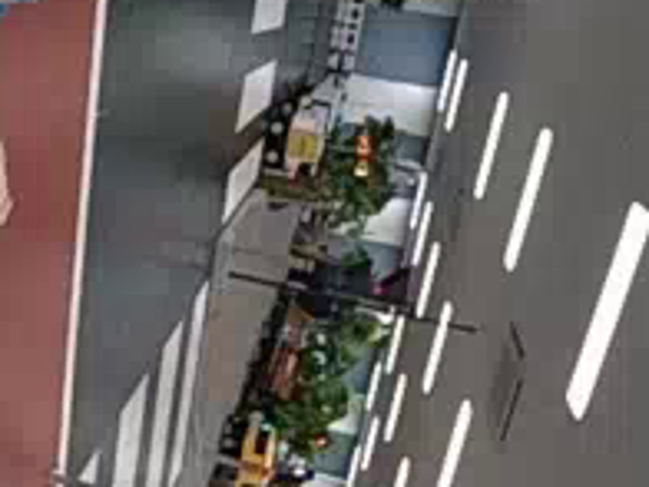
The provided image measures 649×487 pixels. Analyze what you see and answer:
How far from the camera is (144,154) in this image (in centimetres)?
395.7

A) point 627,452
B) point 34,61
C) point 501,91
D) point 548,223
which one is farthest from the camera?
point 501,91

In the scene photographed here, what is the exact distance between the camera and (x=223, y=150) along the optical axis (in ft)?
20.631

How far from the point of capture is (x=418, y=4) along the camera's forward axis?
1423.3cm

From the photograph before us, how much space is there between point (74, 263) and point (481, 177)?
6.565m

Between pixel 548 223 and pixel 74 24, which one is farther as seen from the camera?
pixel 548 223

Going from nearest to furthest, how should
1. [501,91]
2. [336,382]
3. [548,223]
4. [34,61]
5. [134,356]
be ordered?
[34,61]
[134,356]
[548,223]
[501,91]
[336,382]

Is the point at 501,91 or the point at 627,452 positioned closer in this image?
the point at 627,452

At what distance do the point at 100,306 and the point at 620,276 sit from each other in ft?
9.333

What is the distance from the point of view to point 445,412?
814.0 centimetres

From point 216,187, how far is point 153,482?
2.602 m

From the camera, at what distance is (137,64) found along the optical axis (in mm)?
3508

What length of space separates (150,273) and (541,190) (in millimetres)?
3433

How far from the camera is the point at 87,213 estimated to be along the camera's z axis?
323.3 cm

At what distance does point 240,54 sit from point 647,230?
359.9 centimetres

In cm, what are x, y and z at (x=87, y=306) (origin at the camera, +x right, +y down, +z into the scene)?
(-119.7, 31.8, 350.9)

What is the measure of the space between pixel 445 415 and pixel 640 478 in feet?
15.234

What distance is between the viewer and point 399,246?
46.884 feet

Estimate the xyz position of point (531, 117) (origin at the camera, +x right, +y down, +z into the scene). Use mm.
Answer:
(1953, -1222, 7193)

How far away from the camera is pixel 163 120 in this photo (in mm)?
4180

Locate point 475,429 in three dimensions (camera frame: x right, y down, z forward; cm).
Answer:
(132.5, 167.0, 681.5)

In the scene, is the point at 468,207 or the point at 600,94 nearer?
the point at 600,94

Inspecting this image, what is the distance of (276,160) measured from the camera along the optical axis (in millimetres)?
9135
